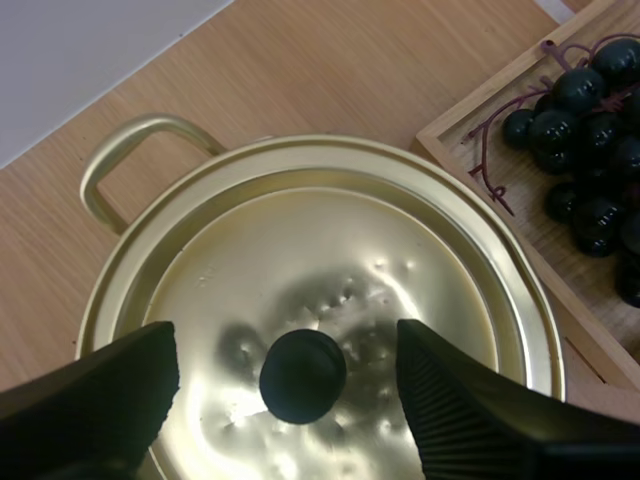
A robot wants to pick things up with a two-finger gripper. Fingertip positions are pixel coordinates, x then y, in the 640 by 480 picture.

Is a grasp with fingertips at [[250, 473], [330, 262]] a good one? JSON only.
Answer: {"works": true}

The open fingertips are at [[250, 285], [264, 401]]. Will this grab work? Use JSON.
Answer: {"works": false, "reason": "finger_hits_object"}

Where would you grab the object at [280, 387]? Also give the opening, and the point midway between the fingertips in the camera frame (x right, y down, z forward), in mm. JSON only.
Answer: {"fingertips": [[272, 307], [338, 442]], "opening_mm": 49, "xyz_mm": [-8, 45, 130]}

